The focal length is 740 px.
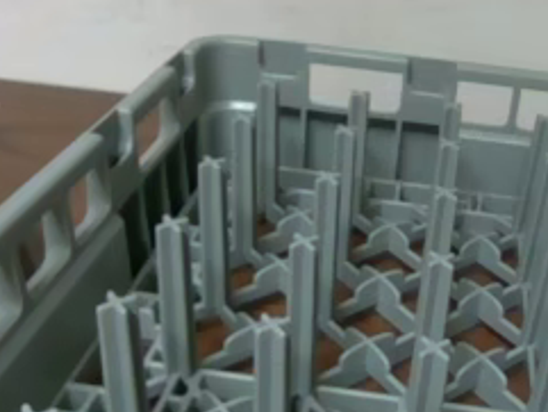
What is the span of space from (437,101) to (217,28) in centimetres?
22.5

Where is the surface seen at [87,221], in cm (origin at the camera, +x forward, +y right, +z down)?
(34.9, -8.1, 0.7)

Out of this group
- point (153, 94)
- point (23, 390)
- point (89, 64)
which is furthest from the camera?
point (89, 64)

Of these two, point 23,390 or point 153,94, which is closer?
point 23,390

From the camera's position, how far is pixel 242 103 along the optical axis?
1.617 ft

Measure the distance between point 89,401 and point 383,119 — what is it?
252 millimetres

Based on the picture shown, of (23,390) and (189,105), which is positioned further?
(189,105)

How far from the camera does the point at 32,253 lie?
327 mm

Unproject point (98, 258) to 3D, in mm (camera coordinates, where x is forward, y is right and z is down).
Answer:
(351, -77, 24)

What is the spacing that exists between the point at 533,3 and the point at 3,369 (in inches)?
17.46

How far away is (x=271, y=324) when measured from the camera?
9.42 inches

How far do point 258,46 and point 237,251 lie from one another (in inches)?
5.47

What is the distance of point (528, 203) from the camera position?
1.424 ft

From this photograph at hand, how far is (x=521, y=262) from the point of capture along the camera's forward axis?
1.294ft

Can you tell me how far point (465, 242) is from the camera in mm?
431

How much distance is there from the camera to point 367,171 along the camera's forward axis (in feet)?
1.621

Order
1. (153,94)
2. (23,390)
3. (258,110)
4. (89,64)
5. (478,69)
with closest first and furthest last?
(23,390) → (153,94) → (478,69) → (258,110) → (89,64)

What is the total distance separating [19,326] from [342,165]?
0.205m

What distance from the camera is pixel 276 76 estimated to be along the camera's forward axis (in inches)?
18.93

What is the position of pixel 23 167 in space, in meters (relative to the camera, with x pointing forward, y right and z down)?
(0.536, -0.166, -0.026)

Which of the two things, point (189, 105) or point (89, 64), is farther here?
point (89, 64)

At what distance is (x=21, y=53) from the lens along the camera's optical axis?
0.663 meters

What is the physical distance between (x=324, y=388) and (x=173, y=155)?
0.180 meters
